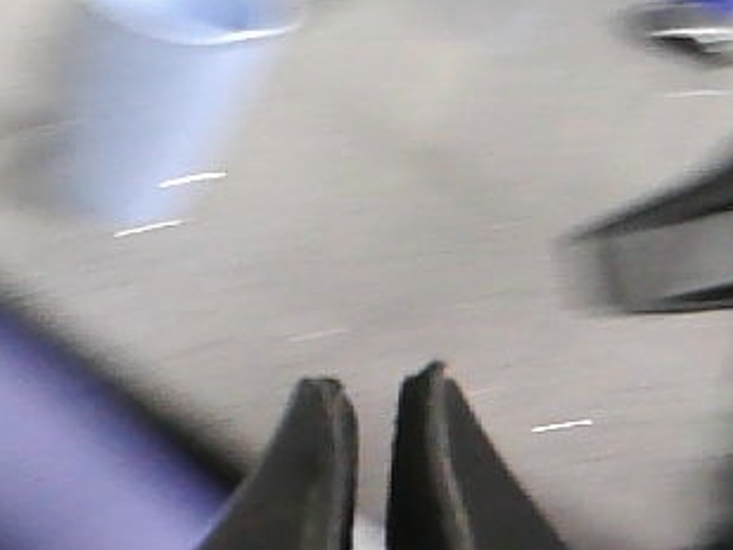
Q1. Distance of the pale blue cup at (155, 62) from the lens (centimetres)? Roughly is fine. Digits only.
A1. 46

Q2. Camera-to-pixel (252, 55) range (centimetres)? Roughly is fine. Digits only.
A2. 47

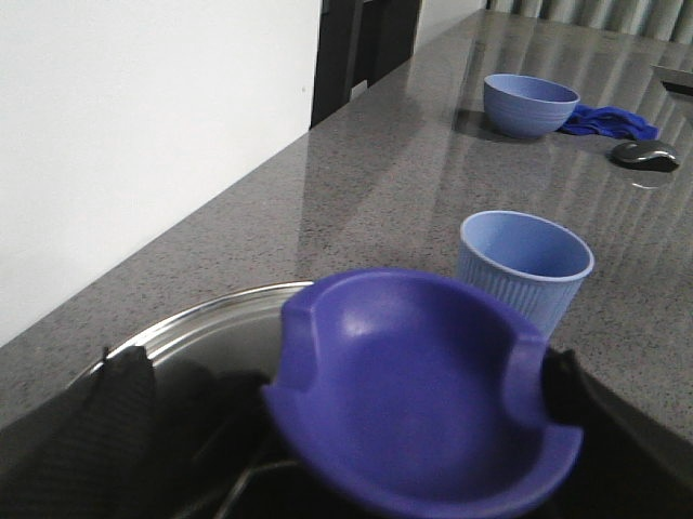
Q3. Distance of the blue bowl at (528, 103) from the lens (centimetres)? Roughly is fine. Digits only.
A3. 81

Q4. Camera-to-blue cloth at (606, 117) range (centimetres)? Roughly is fine. Digits only.
A4. 95

